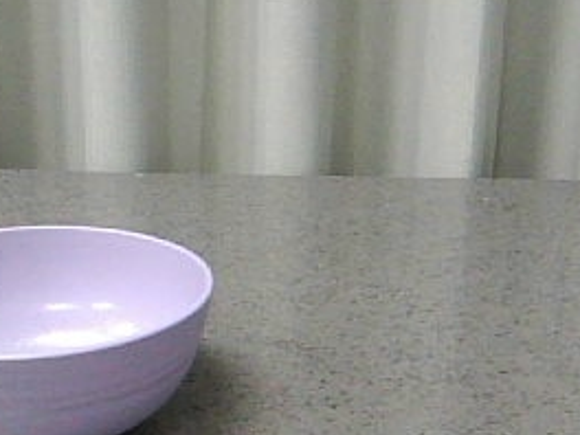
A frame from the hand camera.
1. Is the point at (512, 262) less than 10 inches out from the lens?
Nope.
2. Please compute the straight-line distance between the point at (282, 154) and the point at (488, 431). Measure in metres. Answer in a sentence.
The estimated distance from the point at (488, 431) to the point at (282, 154) is 0.400 metres.
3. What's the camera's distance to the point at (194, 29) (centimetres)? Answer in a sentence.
The range from the camera to the point at (194, 29) is 78.3 centimetres.
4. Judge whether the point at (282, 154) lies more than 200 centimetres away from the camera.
Nope.
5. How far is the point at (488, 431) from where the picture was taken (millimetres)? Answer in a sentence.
Looking through the camera, the point at (488, 431) is about 418 millimetres away.
